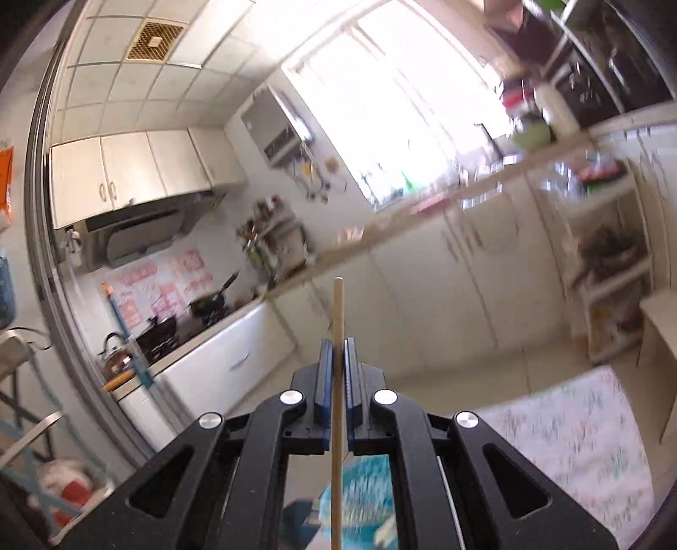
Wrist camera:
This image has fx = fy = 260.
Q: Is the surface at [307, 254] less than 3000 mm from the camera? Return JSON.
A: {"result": true}
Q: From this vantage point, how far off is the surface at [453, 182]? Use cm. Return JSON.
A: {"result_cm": 124.2}
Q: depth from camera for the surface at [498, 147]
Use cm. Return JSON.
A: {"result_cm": 103.6}
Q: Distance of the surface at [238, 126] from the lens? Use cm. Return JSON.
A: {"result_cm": 177.7}
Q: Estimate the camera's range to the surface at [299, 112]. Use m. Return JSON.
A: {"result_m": 1.522}
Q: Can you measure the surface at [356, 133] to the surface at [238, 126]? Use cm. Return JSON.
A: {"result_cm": 106.0}
